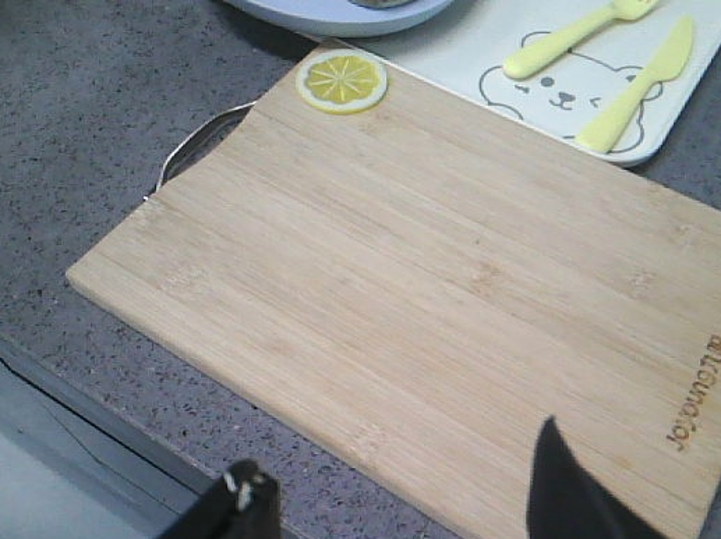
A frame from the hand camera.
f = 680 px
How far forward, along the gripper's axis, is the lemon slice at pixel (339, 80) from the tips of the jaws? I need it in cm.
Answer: About 37.2cm.
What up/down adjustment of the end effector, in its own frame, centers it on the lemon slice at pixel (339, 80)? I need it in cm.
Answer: Move the gripper 5.9cm up.
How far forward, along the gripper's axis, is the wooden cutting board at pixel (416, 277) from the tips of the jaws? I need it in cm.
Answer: About 25.5cm.
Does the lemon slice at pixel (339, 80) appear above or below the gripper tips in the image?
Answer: In the image, the lemon slice at pixel (339, 80) is above the gripper tips.
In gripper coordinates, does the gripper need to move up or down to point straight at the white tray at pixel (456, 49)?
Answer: Shift up.
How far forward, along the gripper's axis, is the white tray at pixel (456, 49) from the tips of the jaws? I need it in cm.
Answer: About 43.1cm.
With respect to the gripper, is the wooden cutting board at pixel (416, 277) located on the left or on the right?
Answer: Right, I think.
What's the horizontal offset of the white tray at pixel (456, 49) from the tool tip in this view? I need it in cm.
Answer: Probably 4.4cm to the right.
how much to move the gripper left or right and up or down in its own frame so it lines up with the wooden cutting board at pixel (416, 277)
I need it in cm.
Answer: It's 1.1cm to the right and 3.8cm down.
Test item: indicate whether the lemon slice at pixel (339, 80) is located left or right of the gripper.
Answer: The lemon slice at pixel (339, 80)? left.
